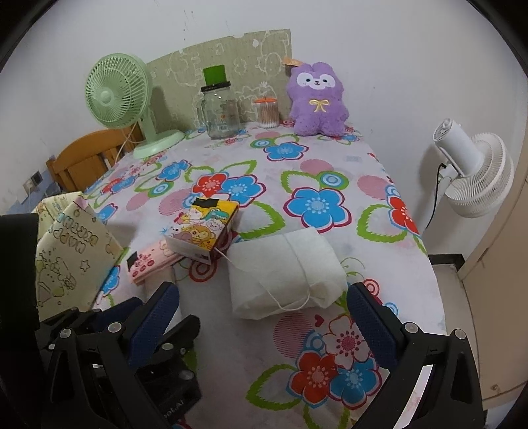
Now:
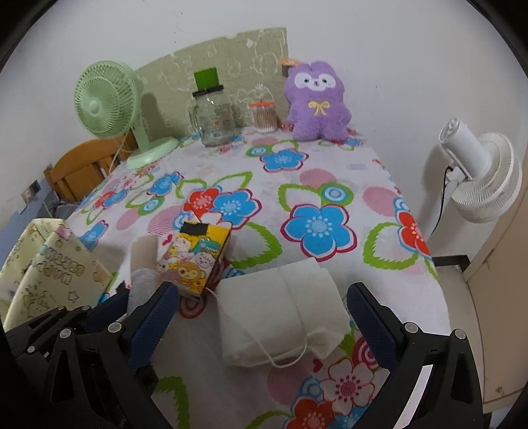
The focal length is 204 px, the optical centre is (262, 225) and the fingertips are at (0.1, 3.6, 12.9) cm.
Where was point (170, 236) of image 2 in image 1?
[181, 214]
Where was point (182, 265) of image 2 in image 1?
[194, 228]
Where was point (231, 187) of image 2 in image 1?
[237, 173]
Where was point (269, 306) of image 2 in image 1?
[276, 262]
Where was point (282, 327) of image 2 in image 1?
[288, 279]
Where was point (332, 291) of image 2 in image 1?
[331, 253]
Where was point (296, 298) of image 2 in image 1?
[300, 256]
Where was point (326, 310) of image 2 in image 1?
[326, 267]
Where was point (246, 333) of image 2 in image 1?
[256, 283]
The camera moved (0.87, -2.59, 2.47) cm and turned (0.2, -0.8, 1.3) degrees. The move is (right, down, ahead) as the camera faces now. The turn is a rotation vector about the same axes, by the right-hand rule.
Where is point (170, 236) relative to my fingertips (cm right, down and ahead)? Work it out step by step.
Same point in image 1: (181, 214)
Lens distortion: too large to triangulate
Estimated depth ≈ 23.2 cm
Right of the camera ≈ -11.2 cm
Down from the camera ≈ 1.3 cm
From the fingertips = (right, down, depth) - fingertips = (-11.2, 1.3, 23.2) - (0.1, 3.6, 12.9) = (-11.3, -2.3, 10.3) cm
Between the fingers? no
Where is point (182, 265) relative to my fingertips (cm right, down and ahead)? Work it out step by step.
Same point in image 1: (194, 228)
Lens distortion: too large to triangulate
Estimated depth ≈ 16.1 cm
Right of the camera ≈ -6.7 cm
Down from the camera ≈ 3.4 cm
From the fingertips = (right, down, depth) - fingertips = (-6.7, 3.4, 16.1) - (0.1, 3.6, 12.9) = (-6.8, -0.2, 3.2) cm
Between the fingers? no
